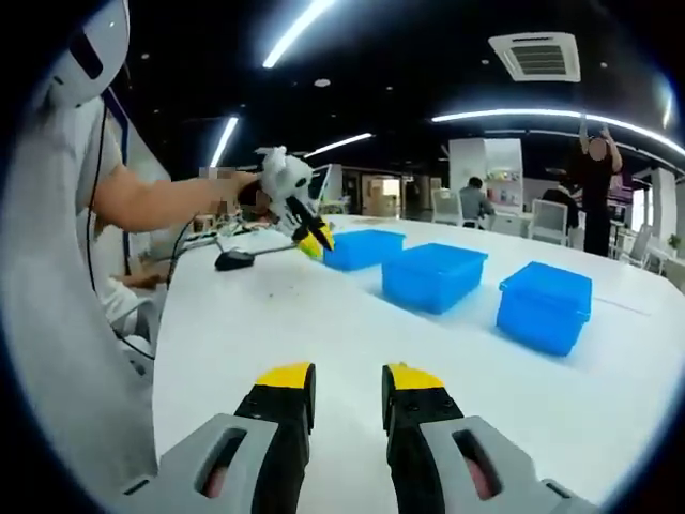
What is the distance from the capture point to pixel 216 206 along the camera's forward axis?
1.153 feet

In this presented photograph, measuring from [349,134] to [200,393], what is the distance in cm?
497.3

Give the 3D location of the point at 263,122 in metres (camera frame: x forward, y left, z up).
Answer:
(3.624, 1.650, 2.658)

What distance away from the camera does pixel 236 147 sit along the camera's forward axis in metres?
4.376

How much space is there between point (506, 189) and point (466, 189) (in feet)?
4.126

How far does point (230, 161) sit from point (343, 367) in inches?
237.21

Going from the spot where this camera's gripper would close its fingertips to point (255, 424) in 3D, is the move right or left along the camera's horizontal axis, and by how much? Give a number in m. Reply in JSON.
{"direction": "left", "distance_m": 0.040}

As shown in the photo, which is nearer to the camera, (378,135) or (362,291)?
(362,291)

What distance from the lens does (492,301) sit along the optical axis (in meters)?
0.283

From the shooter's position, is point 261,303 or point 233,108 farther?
point 233,108

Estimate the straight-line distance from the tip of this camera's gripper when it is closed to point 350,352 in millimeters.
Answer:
87

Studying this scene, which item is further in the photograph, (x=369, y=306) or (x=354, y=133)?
(x=354, y=133)

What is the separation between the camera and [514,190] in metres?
2.861

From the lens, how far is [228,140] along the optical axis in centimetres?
404.0

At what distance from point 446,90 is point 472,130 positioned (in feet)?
5.912

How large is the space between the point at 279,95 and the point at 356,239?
3511 millimetres

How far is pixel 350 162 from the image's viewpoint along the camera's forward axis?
177.14 inches

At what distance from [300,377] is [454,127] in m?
5.146

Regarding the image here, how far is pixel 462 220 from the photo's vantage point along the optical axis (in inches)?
94.66

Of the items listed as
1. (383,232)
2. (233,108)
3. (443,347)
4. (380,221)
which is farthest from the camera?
(233,108)

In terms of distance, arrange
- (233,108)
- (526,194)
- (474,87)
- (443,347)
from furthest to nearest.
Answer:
(526,194), (233,108), (474,87), (443,347)

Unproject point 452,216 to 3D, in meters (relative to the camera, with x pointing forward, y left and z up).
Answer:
(2.462, -1.239, 0.495)

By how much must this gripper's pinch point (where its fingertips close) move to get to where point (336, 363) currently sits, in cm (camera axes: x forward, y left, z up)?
(6.3, 2.2, -4.1)

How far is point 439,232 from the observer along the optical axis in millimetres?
866

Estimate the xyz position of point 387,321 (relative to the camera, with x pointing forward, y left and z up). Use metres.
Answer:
(0.259, -0.047, -0.075)

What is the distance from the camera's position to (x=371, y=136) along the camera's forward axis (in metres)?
4.270

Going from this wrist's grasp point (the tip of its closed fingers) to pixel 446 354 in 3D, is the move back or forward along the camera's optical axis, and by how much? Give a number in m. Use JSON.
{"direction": "forward", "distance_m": 0.063}
